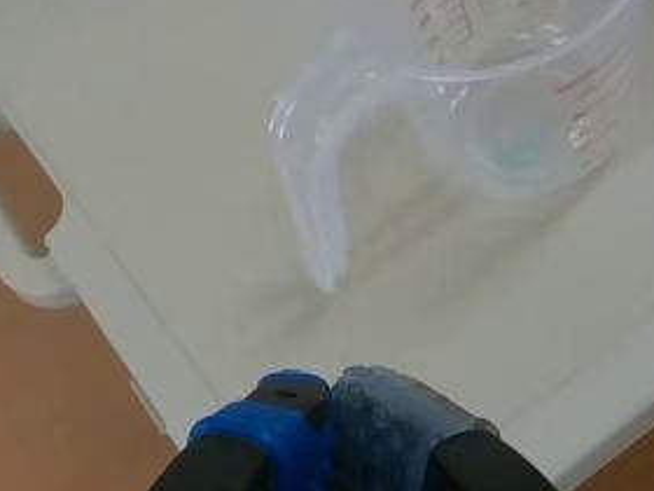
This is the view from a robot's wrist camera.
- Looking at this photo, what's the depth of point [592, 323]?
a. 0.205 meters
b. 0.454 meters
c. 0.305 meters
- c
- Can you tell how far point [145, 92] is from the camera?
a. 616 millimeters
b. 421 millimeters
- b
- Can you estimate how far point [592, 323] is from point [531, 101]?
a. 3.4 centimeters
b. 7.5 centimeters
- b
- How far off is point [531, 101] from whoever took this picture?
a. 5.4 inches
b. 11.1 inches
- b
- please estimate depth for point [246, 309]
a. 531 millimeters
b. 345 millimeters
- b
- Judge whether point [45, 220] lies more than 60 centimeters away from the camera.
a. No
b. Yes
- a
